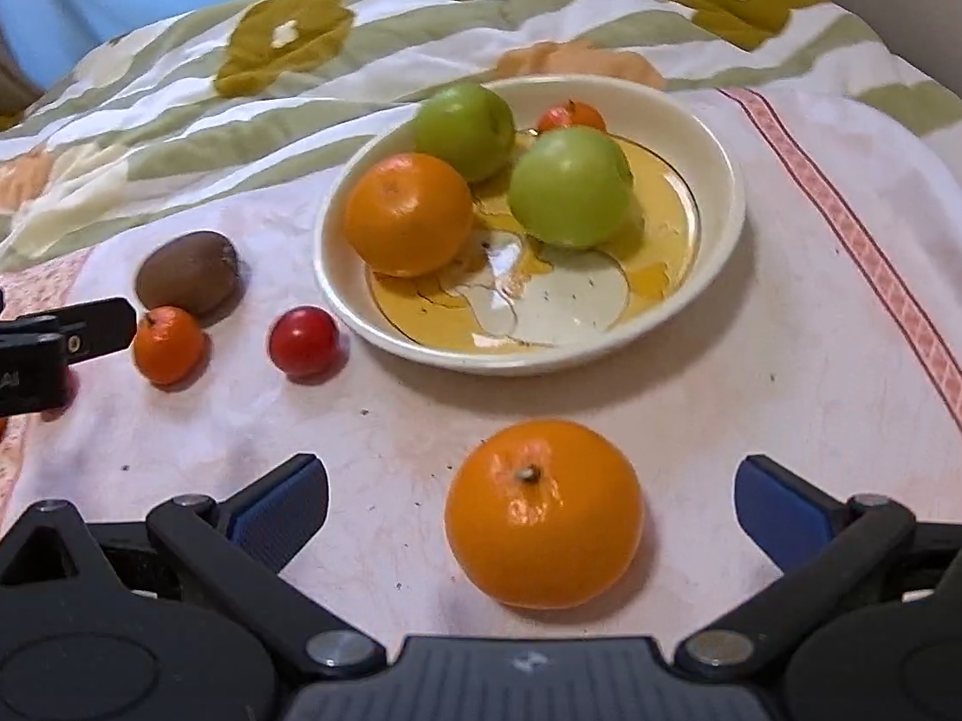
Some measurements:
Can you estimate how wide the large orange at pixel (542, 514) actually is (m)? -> 0.062 m
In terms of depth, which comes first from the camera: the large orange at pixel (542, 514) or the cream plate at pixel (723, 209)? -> The large orange
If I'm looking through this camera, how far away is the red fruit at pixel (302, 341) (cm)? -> 27.0 cm
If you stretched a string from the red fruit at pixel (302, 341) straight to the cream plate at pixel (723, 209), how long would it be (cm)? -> 19.2 cm
